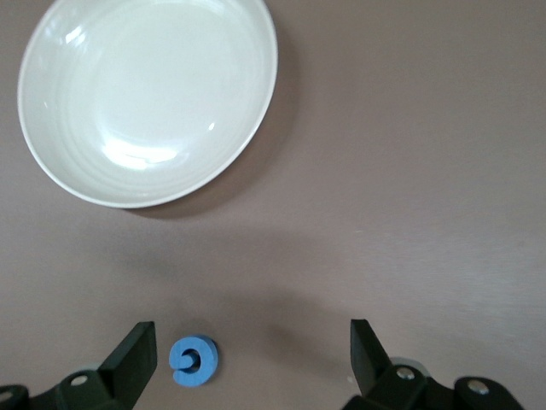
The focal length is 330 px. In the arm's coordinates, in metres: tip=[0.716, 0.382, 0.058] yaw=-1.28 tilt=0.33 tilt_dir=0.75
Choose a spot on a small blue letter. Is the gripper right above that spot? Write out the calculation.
Small blue letter: pixel (193, 361)
Going straight down, the gripper lands at: (273, 309)
Error right in the picture ≈ -0.055 m
Error up in the picture ≈ -0.034 m
Picture right, in the arm's axes = (cos(yaw), sin(yaw)) = (cos(-1.28), sin(-1.28)) = (0.287, -0.958)
Picture up, in the arm's axes = (-sin(yaw), cos(yaw)) = (0.958, 0.287)
Move = error right × picture right + error up × picture up = -0.055 × (0.287, -0.958) + (-0.034) × (0.958, 0.287) = (-0.048, 0.043) m
New position = tip + move = (0.716, 0.382) + (-0.048, 0.043) = (0.668, 0.425) m
Length of the move = √((-0.048)² + 0.043²) = 0.064 m
Lined up (within 0.02 m)? 0.064 ≥ 0.02, so no
